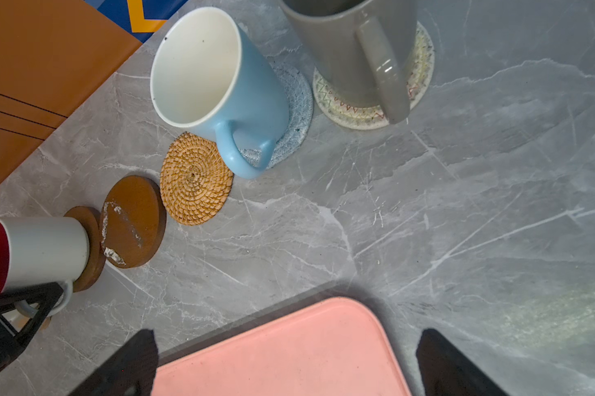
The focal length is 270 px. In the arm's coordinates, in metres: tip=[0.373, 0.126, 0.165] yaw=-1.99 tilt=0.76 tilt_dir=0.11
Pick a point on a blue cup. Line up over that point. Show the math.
Blue cup: pixel (214, 77)
Where the gripper would land: (366, 280)
Error right in the picture ≈ -0.111 m
Error up in the picture ≈ 0.163 m
Picture right, in the arm's axes = (cos(yaw), sin(yaw)) = (cos(-1.99), sin(-1.99)) = (-0.407, -0.913)
Picture up, in the arm's axes = (-sin(yaw), cos(yaw)) = (0.913, -0.407)
Move = error right * picture right + error up * picture up = -0.111 * (-0.407, -0.913) + 0.163 * (0.913, -0.407) = (0.194, 0.035) m
New position = tip + move = (0.373, 0.126) + (0.194, 0.035) = (0.567, 0.161) m
Distance to move = sqrt(0.194^2 + 0.035^2) = 0.197 m
Lined up before the move (within 0.02 m)? 0.197 >= 0.02, so no
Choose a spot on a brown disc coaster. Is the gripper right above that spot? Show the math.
Brown disc coaster: pixel (94, 239)
Where the gripper would land: (366, 280)
Error right in the picture ≈ -0.351 m
Error up in the picture ≈ 0.030 m
Picture right, in the arm's axes = (cos(yaw), sin(yaw)) = (cos(-1.99), sin(-1.99)) = (-0.407, -0.913)
Picture up, in the arm's axes = (-sin(yaw), cos(yaw)) = (0.913, -0.407)
Move = error right * picture right + error up * picture up = -0.351 * (-0.407, -0.913) + 0.030 * (0.913, -0.407) = (0.170, 0.308) m
New position = tip + move = (0.373, 0.126) + (0.170, 0.308) = (0.543, 0.434) m
Distance to move = sqrt(0.170^2 + 0.308^2) = 0.352 m
Lined up (within 0.02 m)? 0.352 >= 0.02, so no
